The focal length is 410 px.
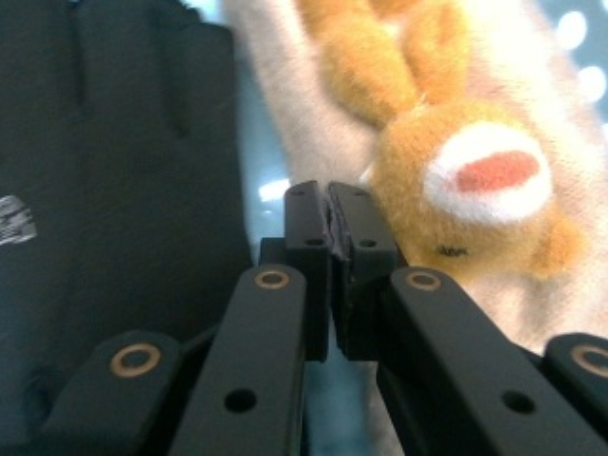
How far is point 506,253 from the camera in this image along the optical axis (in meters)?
0.081

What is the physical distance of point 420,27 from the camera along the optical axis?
9.5cm

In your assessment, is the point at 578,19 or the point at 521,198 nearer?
the point at 521,198

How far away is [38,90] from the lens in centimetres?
11.4

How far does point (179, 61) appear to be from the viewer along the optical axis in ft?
0.386

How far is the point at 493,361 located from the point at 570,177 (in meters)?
0.055

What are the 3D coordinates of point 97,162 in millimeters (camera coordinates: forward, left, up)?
(111, 56, 18)

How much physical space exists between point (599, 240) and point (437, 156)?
0.043 metres

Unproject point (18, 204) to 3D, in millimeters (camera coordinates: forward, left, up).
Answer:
(110, 78, 6)

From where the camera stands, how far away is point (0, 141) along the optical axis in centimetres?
11.2

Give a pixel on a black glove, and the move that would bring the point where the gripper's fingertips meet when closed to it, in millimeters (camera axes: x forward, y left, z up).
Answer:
(67,190), offset (3, 67, 5)

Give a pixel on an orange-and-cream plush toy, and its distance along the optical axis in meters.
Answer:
[472,181], 0.076 meters

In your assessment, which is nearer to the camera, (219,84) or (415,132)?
(415,132)

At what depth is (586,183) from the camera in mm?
90

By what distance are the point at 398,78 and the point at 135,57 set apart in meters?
0.073

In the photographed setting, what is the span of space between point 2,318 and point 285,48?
10.3 centimetres

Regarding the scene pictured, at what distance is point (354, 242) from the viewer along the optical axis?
0.075 meters

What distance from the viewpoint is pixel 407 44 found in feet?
0.314
